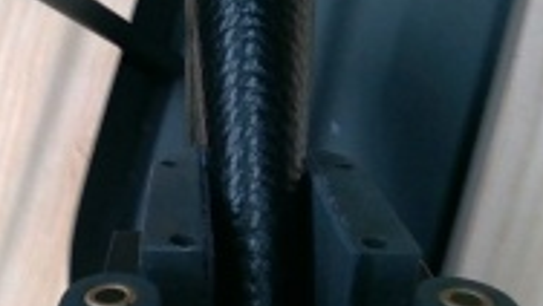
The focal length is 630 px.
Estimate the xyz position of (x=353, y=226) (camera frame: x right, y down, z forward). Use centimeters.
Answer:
(1.1, 1.0, 8.5)

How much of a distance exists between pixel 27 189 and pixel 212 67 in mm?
253

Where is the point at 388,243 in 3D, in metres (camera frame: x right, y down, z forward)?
(0.014, 0.012, 0.082)

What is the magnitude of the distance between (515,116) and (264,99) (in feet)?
0.508

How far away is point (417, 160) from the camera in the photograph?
239 mm

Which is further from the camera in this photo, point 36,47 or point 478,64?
point 36,47

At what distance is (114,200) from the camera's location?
28.0 cm

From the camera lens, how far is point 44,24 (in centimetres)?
34.9

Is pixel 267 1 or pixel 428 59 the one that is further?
pixel 428 59

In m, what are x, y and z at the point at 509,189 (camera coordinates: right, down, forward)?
(0.080, 0.012, 0.225)

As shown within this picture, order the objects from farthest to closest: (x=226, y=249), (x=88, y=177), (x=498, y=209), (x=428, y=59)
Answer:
(x=88, y=177), (x=428, y=59), (x=498, y=209), (x=226, y=249)

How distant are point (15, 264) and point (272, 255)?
261 millimetres

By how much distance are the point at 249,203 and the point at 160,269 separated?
0.075 feet

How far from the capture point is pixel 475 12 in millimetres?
242

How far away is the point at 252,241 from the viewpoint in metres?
0.094

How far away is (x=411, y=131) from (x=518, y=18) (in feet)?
0.176

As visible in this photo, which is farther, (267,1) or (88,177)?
(88,177)

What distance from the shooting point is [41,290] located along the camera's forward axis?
304 mm

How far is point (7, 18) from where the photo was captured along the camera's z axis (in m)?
0.364

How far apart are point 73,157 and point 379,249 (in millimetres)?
263

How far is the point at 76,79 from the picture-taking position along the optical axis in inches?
12.93

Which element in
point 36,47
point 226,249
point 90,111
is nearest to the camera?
point 226,249

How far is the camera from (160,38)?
0.943 ft
